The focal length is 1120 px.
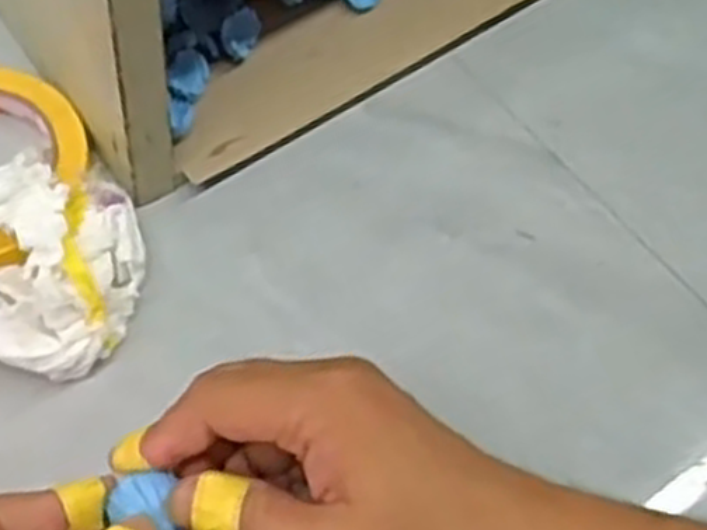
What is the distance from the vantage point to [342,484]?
361mm

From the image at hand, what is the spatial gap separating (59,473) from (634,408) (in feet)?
0.763

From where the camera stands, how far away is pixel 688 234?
1.688 feet

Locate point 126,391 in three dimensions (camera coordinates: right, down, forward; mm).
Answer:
(-93, 51, 455)

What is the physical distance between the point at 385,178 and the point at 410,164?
0.57 inches

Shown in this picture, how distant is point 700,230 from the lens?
51.6cm

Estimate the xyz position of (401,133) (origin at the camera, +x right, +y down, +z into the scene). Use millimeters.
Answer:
(22, -63, 533)

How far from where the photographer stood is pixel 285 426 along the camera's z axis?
14.37 inches

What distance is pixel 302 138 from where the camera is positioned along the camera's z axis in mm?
524

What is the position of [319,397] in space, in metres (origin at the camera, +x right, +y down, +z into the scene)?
(-0.012, 0.042, 0.365)

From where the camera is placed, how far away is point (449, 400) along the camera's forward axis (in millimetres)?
465

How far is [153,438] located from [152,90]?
0.467 ft

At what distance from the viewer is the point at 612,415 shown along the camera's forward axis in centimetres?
47.0

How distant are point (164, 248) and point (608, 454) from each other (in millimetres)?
206

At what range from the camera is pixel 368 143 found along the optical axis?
53.0 centimetres

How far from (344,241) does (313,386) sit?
147mm

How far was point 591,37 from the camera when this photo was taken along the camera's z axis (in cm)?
56.0
